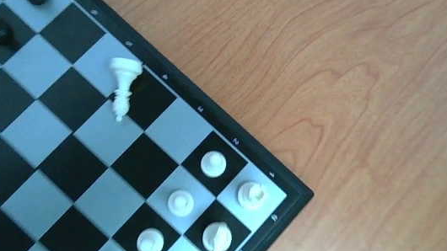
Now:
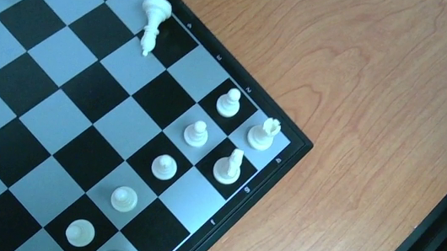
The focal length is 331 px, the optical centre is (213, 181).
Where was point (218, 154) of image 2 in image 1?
[207, 219]
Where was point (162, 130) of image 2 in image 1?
[145, 201]
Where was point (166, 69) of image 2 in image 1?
[144, 131]
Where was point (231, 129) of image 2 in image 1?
[219, 189]
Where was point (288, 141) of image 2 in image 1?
[284, 194]
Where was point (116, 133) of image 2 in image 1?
[98, 210]
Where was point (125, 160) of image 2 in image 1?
[109, 238]
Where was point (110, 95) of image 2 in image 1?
[88, 169]
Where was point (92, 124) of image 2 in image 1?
[73, 203]
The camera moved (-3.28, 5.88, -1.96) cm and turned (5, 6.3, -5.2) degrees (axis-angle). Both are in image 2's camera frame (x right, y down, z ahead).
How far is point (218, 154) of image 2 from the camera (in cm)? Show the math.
Match in image 1: (207, 219)
Lens distortion: small
With the camera's turn undone = (207, 219) rotated by (-5, -6.3, 5.2) degrees = (165, 247)
Disparity in y = 247 - 154 = 93 px
Pixels from centre = 247 - 181 = 66 px
Depth = (focal length * move down - pixels from centre * move ahead) / disparity = (331 * 5.88 - 66 * (-1.96)) / 93 = (1946.28 - (-129.36)) / 93 = 2075.64 / 93 = 22.3 cm
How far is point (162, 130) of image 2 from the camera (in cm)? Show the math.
Match in image 1: (145, 201)
Lens distortion: small
With the camera's turn undone = (145, 201) rotated by (-5, -6.3, 5.2) degrees = (102, 223)
Disparity in y = 223 - 130 = 93 px
Pixels from centre = 223 - 181 = 42 px
Depth = (focal length * move down - pixels from centre * move ahead) / disparity = (331 * 5.88 - 42 * (-1.96)) / 93 = (1946.28 - (-82.32)) / 93 = 2028.6 / 93 = 21.8 cm
